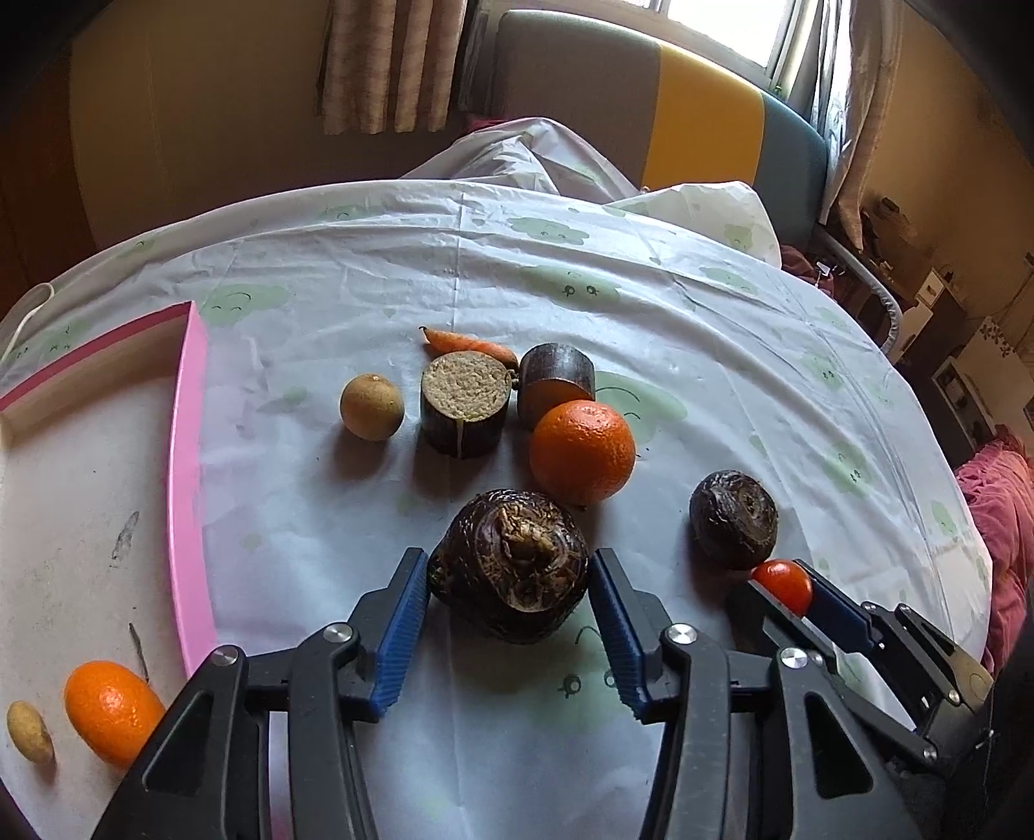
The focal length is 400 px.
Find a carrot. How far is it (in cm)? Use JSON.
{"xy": [443, 342], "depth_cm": 18.5}
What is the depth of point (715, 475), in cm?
15.0
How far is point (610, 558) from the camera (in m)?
0.111
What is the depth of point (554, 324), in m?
0.217
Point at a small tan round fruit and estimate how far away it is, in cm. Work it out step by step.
Pixel: (371, 404)
Edges: (356, 434), (388, 380)
Size in pixels = sqrt((388 - 356)**2 + (434 - 380)**2) = 63 px
Real size ~ 2.4 cm
Depth = focal length * real size / size in pixels = 400 * 2.4 / 63 = 15.2 cm
